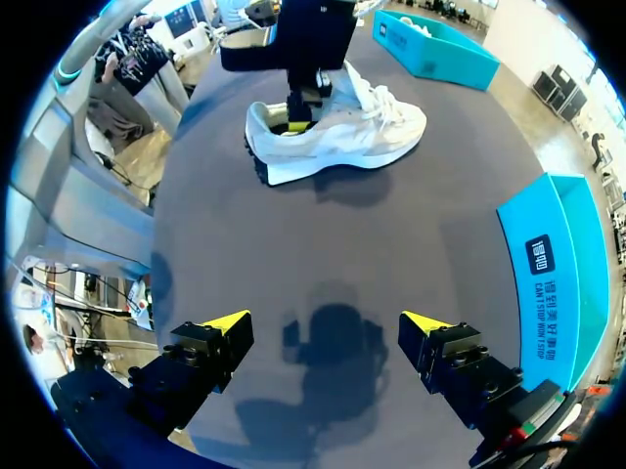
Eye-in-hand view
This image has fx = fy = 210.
* **the point at column 257, row 225 distance to camera:** 28.8 cm
* **the sneaker seen at column 367, row 137 distance to camera:** 25.1 cm
* **the point at column 440, row 236 distance to camera:** 27.2 cm
